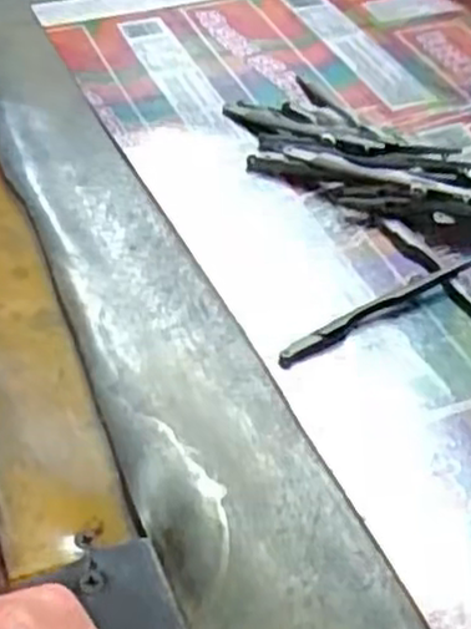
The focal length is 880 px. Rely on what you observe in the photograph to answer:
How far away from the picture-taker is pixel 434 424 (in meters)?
0.338

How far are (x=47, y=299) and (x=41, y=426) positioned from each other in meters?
0.071

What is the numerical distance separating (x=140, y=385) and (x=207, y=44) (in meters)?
0.286

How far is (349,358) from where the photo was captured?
0.359 m

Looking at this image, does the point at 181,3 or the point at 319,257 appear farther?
the point at 181,3

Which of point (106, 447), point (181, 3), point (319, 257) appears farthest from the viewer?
point (181, 3)

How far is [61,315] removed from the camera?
369 mm

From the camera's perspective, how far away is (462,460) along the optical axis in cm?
32.5

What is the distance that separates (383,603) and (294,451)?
6.5 centimetres

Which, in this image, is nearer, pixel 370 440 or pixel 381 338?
pixel 370 440

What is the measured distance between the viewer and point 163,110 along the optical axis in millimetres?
493

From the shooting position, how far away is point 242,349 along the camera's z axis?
1.187 ft

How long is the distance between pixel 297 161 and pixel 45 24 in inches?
8.65

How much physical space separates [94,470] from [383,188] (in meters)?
0.204

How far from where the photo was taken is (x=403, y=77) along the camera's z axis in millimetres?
522

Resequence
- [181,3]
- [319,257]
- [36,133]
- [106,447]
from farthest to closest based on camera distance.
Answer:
[181,3], [36,133], [319,257], [106,447]

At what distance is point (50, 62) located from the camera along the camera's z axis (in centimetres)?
52.1

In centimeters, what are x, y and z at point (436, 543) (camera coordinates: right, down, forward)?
(6.8, 7.7, 29.8)

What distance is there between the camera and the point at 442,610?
0.926ft

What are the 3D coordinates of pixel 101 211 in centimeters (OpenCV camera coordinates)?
(-6.5, -5.0, 42.3)

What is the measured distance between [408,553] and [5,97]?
331 mm

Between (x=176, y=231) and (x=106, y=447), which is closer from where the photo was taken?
(x=106, y=447)

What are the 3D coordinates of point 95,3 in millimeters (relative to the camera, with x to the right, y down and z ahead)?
(-92, -204, 576)
